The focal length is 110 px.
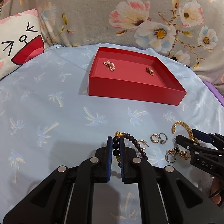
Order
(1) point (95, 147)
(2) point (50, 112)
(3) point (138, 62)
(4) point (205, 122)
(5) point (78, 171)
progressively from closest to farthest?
(5) point (78, 171), (1) point (95, 147), (2) point (50, 112), (4) point (205, 122), (3) point (138, 62)

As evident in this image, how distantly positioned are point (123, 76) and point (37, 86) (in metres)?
0.25

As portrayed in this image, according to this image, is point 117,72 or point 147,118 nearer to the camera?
point 147,118

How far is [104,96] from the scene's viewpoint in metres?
0.23

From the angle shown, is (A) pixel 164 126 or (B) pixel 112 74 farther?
(B) pixel 112 74

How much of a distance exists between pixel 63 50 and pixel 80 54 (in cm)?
9.7

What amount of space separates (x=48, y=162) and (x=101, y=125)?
0.351ft

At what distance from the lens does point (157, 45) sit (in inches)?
17.76

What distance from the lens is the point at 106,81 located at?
0.20m

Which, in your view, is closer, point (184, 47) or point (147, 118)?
point (147, 118)

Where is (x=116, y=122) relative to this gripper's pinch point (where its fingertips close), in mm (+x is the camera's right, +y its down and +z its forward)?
(4, -15, 58)

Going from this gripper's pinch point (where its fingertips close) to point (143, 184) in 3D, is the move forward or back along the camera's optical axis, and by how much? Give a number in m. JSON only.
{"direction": "back", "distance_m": 0.082}

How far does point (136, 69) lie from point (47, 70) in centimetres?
30.8

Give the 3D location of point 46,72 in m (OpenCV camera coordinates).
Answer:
(-0.207, -0.123, 0.274)

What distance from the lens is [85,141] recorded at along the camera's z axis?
6.11 inches

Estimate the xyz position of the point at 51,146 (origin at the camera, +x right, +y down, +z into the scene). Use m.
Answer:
(-0.093, 0.053, 0.138)

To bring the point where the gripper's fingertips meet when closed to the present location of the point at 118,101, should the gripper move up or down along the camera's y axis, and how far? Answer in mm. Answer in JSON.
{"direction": "up", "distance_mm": 58}

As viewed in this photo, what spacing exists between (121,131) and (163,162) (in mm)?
91

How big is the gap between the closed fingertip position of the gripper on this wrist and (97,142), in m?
0.04

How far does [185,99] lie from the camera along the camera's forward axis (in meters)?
0.29

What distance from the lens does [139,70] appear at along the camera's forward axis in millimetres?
352

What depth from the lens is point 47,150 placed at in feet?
0.43

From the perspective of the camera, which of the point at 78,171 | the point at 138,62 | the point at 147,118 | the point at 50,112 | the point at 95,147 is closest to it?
the point at 78,171

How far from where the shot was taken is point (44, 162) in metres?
0.12

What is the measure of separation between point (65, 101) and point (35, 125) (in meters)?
0.08

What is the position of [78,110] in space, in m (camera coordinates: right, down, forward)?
(-0.064, -0.003, 0.195)

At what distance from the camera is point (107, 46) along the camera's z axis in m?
0.45
